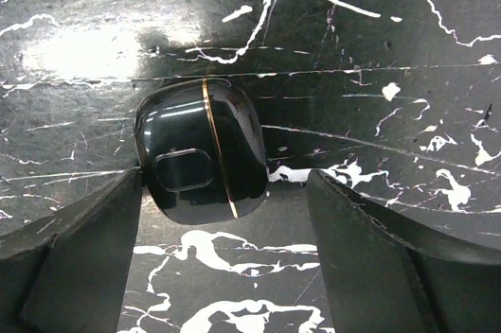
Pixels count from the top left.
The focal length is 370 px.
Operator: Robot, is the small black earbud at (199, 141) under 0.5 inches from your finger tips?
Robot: no
